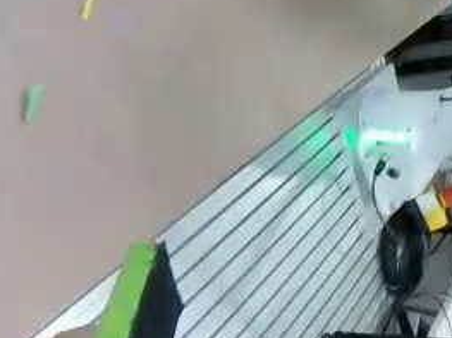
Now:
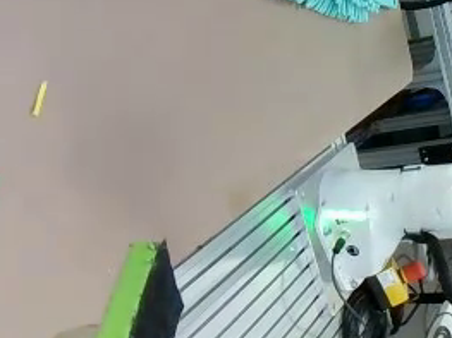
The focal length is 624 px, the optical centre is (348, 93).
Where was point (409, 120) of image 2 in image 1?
[442, 48]
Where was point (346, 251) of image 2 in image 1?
[386, 173]
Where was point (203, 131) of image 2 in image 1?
[251, 42]
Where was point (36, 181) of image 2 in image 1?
[81, 91]
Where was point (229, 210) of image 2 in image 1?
[277, 124]
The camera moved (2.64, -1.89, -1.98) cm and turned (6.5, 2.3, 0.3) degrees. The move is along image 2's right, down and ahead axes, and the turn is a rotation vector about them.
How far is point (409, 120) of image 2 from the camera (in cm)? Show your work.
In image 1: (442, 48)
Lens distortion: small
With the camera's turn undone = (442, 48) rotated by (-6.5, -2.3, -0.3) degrees = (416, 119)
Disparity in x = 416 − 409 = 7 px, too small to triangulate
Estimated depth ≈ 246.4 cm
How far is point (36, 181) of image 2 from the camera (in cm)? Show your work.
In image 1: (81, 91)
Lens distortion: too large to triangulate
Estimated depth ≈ 40.3 cm
